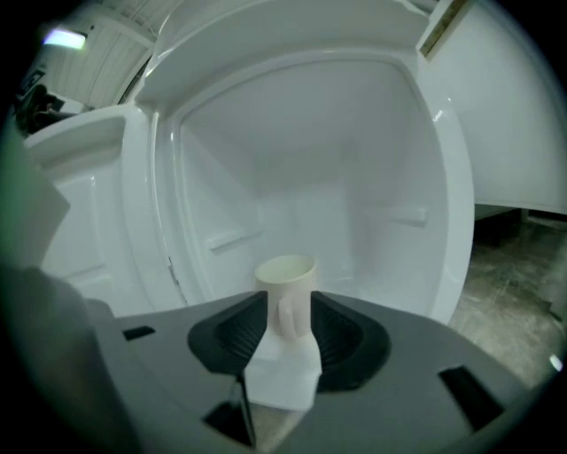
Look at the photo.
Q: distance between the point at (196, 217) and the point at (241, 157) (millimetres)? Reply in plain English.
The distance from the point at (196, 217) to the point at (241, 157) is 146 millimetres.
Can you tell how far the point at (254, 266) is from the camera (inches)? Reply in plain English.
The point at (254, 266) lies at roughly 9.0 inches from the camera.
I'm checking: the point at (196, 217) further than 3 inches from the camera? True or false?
True
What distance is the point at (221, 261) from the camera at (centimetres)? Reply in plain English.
The point at (221, 261) lies at roughly 15.7 centimetres from the camera.
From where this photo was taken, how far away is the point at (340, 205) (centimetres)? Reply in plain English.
The point at (340, 205) lies at roughly 23.4 centimetres from the camera.
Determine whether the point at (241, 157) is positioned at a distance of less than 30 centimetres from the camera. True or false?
True
